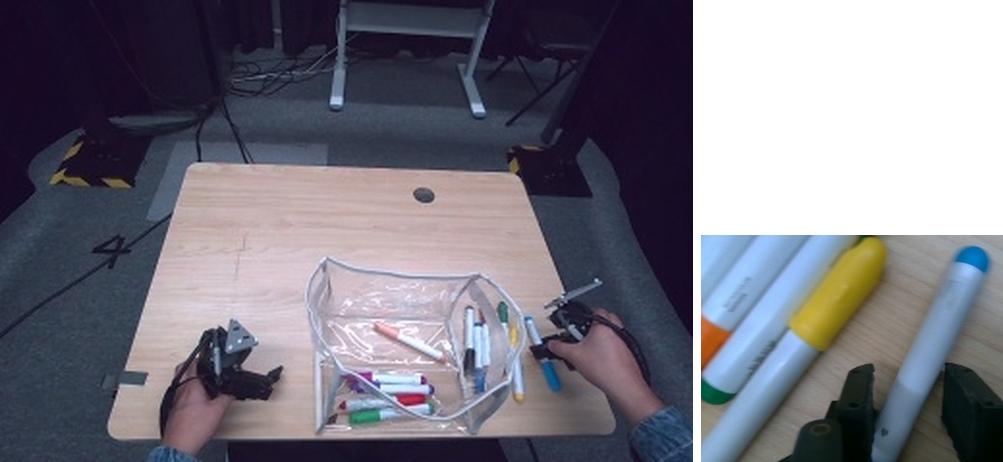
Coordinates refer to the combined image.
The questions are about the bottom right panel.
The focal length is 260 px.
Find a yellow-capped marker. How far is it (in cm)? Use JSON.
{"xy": [837, 295], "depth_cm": 9.6}
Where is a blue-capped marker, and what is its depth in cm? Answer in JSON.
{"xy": [933, 337], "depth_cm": 9.8}
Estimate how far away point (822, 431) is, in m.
0.067
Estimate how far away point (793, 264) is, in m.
0.098
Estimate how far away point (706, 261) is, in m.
0.099
